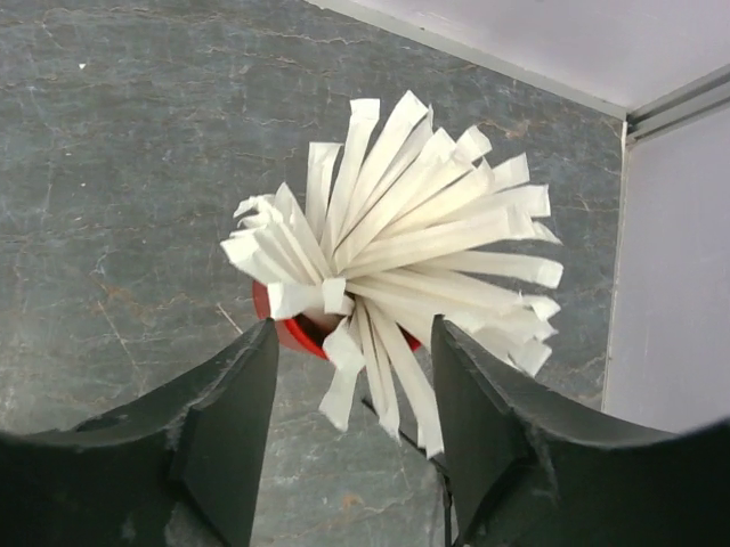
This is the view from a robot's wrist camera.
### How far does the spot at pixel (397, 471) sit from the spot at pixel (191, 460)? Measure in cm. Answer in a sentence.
It comes to 40.0 cm.

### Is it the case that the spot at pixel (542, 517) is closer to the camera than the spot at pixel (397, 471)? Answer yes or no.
Yes

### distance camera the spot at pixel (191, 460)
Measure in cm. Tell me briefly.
Close to 7.1 cm.

